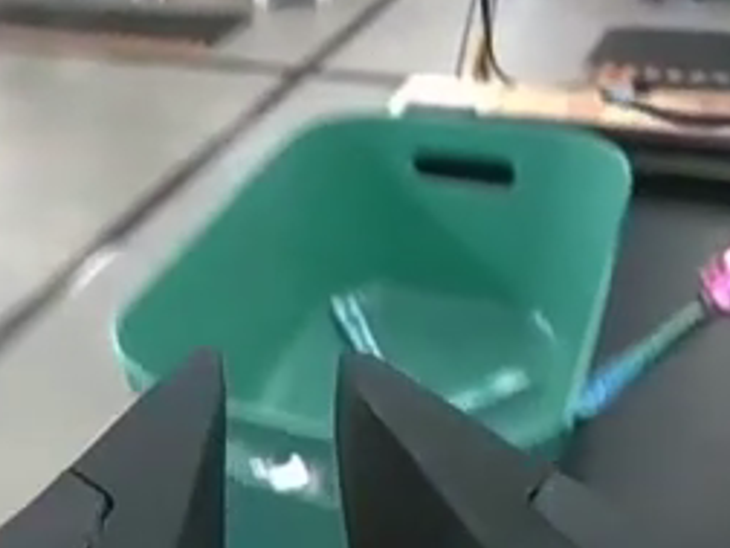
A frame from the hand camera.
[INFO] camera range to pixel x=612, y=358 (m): 0.56
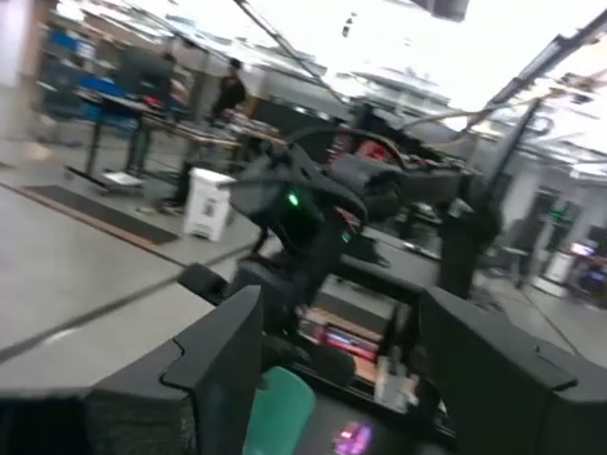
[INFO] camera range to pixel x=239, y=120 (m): 5.36
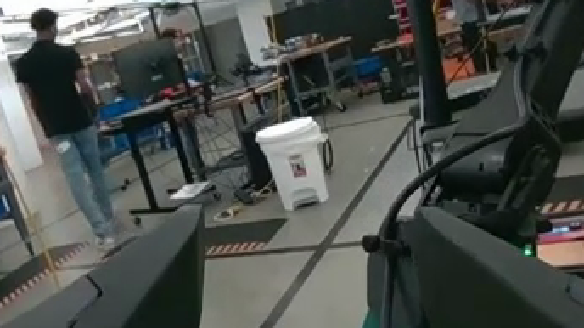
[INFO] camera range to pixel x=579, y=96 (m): 1.05
